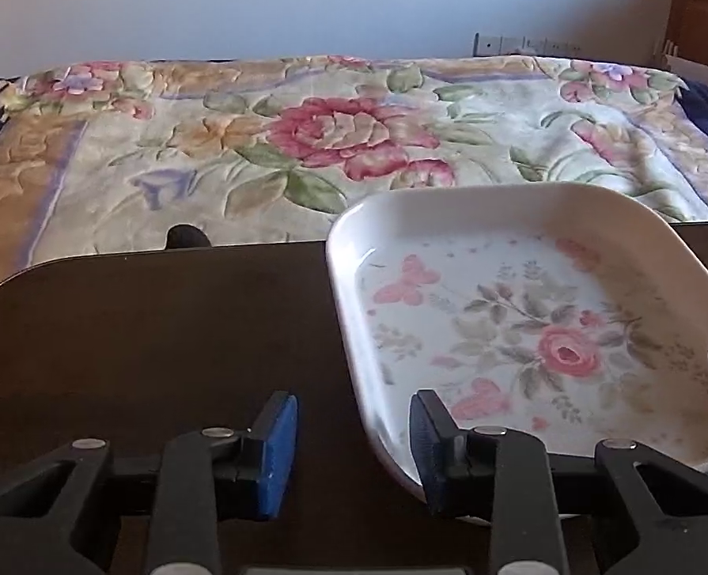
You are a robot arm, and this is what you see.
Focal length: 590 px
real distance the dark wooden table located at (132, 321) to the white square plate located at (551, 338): 15.2 centimetres
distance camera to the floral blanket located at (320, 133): 90.5 centimetres
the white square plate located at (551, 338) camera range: 19.9 centimetres
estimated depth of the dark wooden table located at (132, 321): 20.9 centimetres
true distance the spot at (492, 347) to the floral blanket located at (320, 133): 76.2 centimetres
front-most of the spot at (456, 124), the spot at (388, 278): The spot at (388, 278)
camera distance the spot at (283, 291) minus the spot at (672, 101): -85.9 centimetres
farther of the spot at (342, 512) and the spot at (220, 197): The spot at (220, 197)
